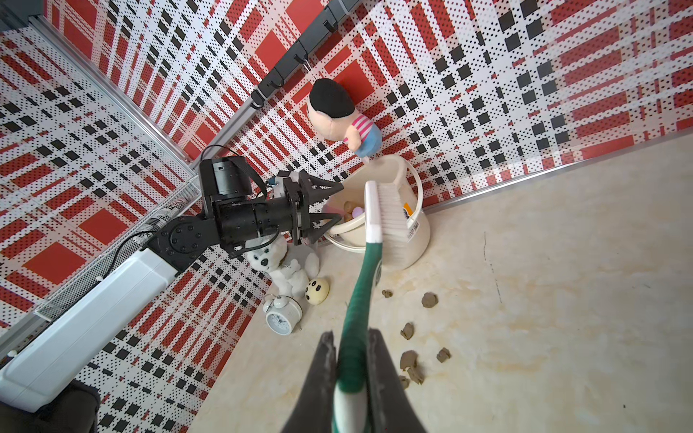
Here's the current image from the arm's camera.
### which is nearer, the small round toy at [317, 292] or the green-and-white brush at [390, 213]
The green-and-white brush is closer.

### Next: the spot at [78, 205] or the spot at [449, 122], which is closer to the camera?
The spot at [449, 122] is closer to the camera.

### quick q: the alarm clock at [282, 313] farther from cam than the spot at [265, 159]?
No.

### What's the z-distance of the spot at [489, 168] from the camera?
The depth is 57.1 cm.

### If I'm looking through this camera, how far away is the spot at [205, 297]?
The depth is 78.9 cm.

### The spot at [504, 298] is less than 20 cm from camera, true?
No.

